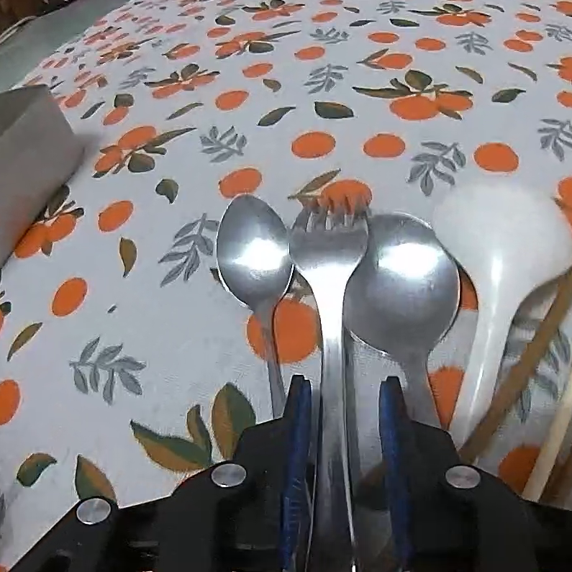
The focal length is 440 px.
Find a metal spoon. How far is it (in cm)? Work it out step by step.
Position in the image: (401, 305)
Edges: (345, 307), (451, 324)
Apparent size = sqrt((451 - 345)**2 + (324 - 307)**2) = 107 px
Real size ~ 3.5 cm
Distance from the camera = focal length * real size / apparent size = 440 * 3.5 / 107 = 14.4 cm
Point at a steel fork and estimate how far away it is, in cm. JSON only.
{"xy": [329, 237], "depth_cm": 15.1}
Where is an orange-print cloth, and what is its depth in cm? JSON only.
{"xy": [385, 78], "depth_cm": 24.3}
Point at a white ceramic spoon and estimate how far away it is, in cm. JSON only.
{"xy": [505, 234], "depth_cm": 13.7}
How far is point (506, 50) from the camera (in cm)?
25.5
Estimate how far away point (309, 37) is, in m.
0.294
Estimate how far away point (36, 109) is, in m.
0.191
